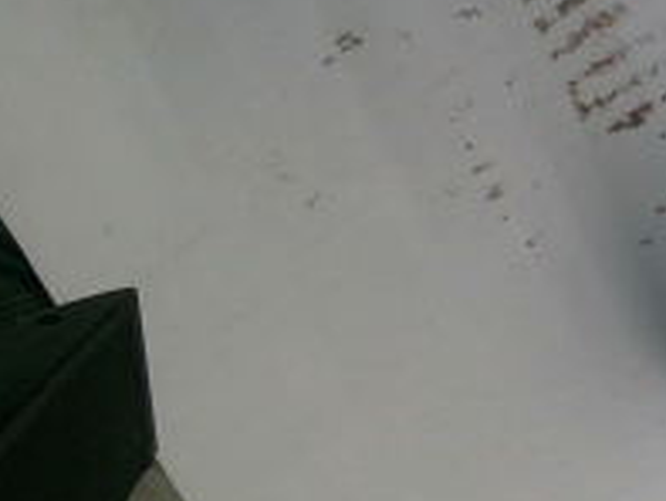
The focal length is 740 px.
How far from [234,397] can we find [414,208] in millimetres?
111

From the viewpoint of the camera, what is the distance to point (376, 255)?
0.280 meters

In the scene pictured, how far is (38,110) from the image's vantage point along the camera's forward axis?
11.91 inches

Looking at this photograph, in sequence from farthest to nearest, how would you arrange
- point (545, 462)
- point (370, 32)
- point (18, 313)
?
1. point (18, 313)
2. point (545, 462)
3. point (370, 32)

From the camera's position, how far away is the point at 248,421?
1.026 ft

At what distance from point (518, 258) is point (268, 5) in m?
0.128

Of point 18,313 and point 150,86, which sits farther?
point 18,313

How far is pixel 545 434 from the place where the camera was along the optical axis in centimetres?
27.9

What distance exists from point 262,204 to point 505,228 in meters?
0.093

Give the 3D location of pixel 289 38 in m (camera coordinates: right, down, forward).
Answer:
(-0.015, -0.075, 0.269)

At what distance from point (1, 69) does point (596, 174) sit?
228 millimetres

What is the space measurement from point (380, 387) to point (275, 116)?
0.112 meters

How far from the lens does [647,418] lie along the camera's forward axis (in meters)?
0.266

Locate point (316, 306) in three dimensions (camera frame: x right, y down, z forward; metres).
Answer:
(-0.006, 0.022, 0.292)

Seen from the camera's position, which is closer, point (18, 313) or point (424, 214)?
point (424, 214)

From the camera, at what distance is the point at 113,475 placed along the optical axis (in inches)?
3.47

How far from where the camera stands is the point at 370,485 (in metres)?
0.305

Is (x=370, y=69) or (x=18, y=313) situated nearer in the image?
(x=370, y=69)

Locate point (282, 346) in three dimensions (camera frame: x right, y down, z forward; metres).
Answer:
(-0.019, 0.039, 0.300)

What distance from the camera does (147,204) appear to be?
30.0 centimetres

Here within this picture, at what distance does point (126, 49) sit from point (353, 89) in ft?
0.285

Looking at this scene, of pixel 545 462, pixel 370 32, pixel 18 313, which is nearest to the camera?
pixel 370 32

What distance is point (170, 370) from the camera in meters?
0.316
